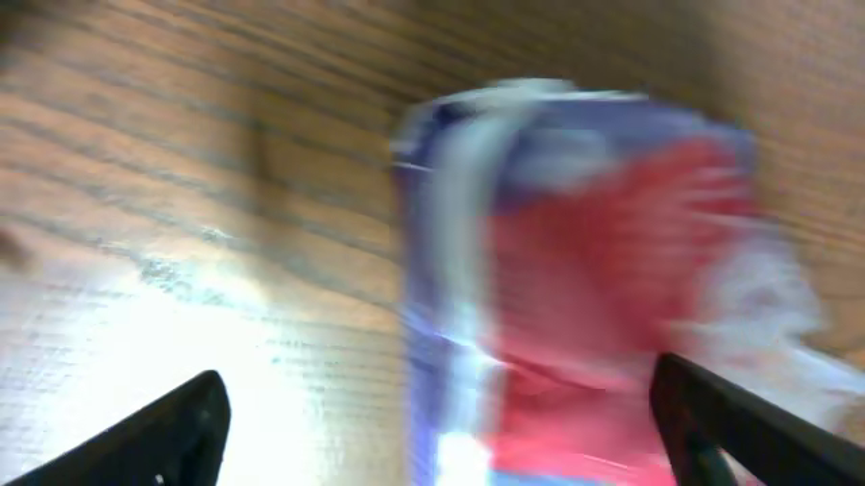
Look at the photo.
(1) which way to nudge the arm for the bar wrapper near (x=596, y=251), left or right
Reply in plain English.
Solution: Right.
(2) Would a 6 cm advance of the TCP along its approach vector fall short of the bar wrapper near (x=596, y=251)? Answer yes or no.
Solution: Yes.
